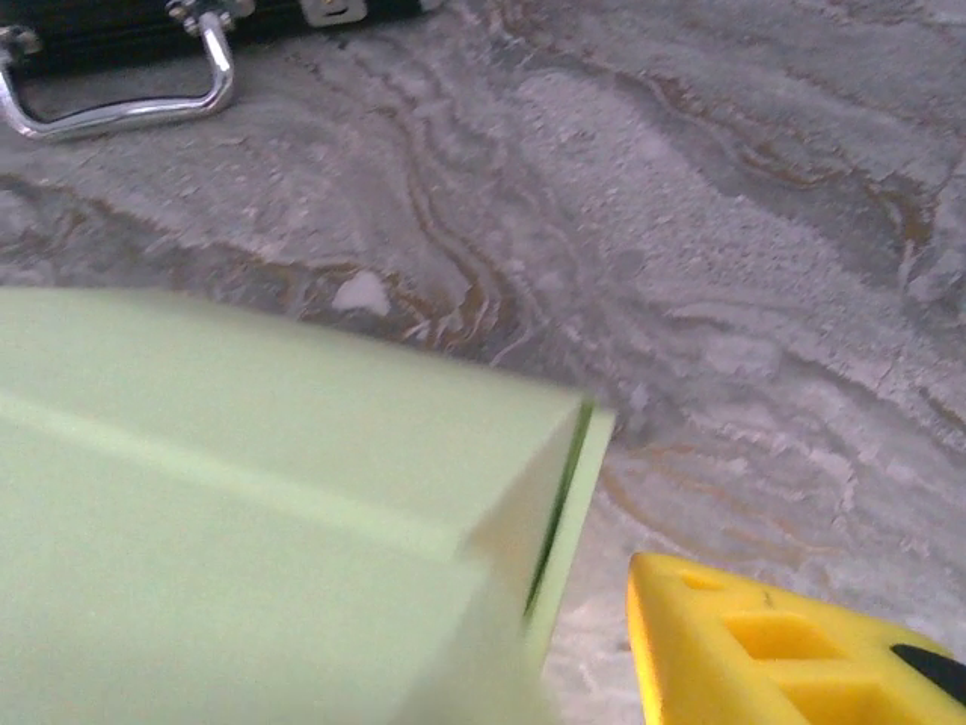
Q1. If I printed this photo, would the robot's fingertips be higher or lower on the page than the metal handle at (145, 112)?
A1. lower

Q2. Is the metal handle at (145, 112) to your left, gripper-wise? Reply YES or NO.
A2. YES

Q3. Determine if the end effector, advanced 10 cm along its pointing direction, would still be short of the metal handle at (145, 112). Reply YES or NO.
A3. YES

